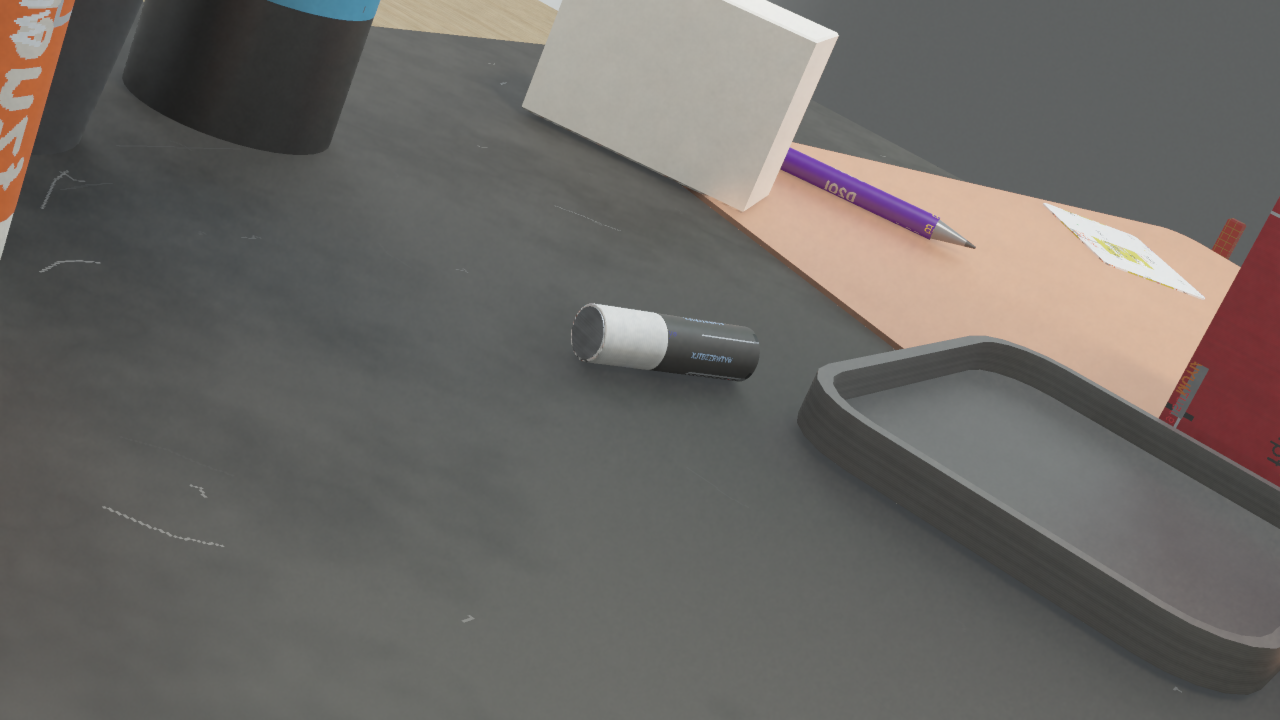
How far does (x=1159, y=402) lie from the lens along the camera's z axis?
60.1 centimetres

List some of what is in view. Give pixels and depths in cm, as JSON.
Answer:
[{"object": "tray", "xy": [1075, 490], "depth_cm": 46.9}, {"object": "battery", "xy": [664, 343], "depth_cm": 43.2}]

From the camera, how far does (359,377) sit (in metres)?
0.369

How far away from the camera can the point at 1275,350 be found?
20.18 inches

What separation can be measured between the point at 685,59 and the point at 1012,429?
187 millimetres

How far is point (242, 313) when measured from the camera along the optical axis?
375 mm

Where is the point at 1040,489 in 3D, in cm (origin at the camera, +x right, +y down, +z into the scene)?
(10.4, 3.4, 45.9)

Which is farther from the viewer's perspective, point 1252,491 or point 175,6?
point 1252,491

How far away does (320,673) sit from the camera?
0.266 m

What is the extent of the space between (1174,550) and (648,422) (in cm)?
14.8

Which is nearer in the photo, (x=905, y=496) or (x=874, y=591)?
(x=874, y=591)

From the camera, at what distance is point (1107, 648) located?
393 millimetres

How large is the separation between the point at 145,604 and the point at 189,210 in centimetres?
17.2

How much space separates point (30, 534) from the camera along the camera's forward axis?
269 millimetres

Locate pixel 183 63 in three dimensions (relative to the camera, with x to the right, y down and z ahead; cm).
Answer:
(-12.1, -7.9, 46.8)

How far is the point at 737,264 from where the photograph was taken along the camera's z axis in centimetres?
56.0

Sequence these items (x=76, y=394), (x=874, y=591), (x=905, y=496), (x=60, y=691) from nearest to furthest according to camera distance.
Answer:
1. (x=60, y=691)
2. (x=76, y=394)
3. (x=874, y=591)
4. (x=905, y=496)

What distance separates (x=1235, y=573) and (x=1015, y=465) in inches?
2.45
